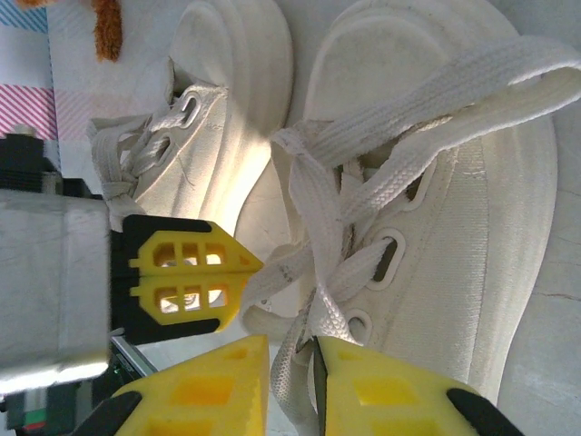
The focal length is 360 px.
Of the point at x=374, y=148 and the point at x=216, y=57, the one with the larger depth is the point at x=216, y=57.
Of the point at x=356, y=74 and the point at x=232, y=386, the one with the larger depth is the point at x=356, y=74.
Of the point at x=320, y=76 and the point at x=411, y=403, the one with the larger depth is the point at x=320, y=76.
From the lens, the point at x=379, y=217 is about 0.133 meters away.
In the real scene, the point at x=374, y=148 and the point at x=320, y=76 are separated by 0.041 meters, point to point.
